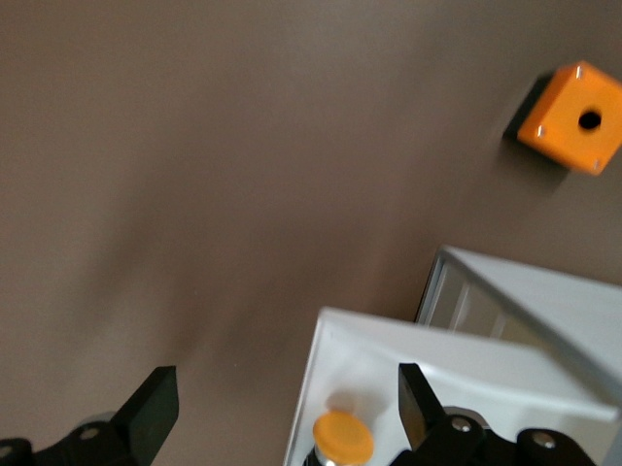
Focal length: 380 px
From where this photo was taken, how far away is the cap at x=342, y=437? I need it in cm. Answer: Roughly 22.7 centimeters from the viewpoint.
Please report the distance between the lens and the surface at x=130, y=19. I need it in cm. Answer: Somewhere near 38.3 centimeters.
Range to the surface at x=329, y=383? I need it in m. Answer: 0.230 meters or so.
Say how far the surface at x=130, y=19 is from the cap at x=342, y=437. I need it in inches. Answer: It comes to 16.9 inches.
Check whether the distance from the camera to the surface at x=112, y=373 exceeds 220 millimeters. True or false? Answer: True
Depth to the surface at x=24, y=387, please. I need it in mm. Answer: Roughly 495 millimeters.
